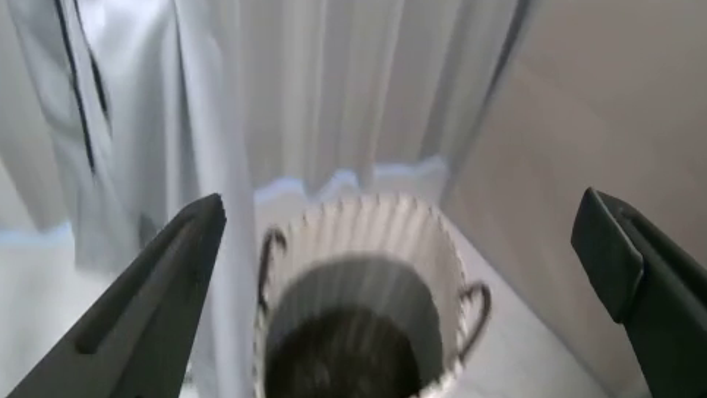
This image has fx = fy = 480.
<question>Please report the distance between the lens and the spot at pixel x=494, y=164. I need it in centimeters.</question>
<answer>147.3 centimeters, roughly.</answer>
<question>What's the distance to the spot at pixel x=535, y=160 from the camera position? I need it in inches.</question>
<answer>Estimated at 52.5 inches.</answer>
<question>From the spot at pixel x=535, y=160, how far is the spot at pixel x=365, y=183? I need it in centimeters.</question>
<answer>About 62.2 centimeters apart.</answer>
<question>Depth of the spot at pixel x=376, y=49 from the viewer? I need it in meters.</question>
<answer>1.366 meters, roughly.</answer>
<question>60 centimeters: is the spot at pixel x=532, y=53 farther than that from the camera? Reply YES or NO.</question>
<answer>YES</answer>
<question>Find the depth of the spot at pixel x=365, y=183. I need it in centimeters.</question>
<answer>Close to 173.6 centimeters.</answer>
